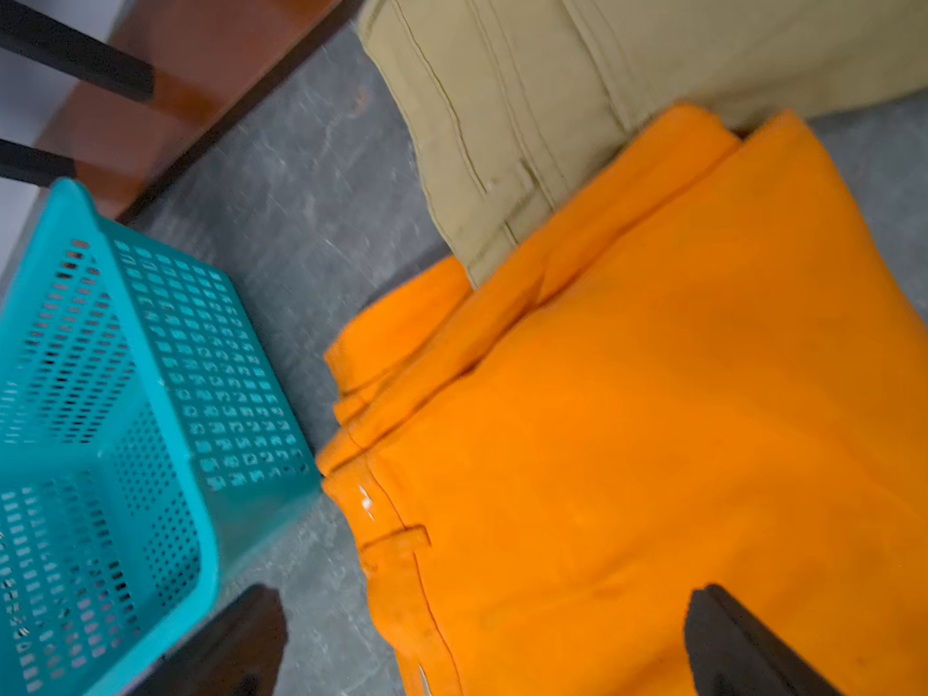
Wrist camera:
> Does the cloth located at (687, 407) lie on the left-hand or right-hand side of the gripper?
right
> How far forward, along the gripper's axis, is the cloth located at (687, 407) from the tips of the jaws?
3.4 inches
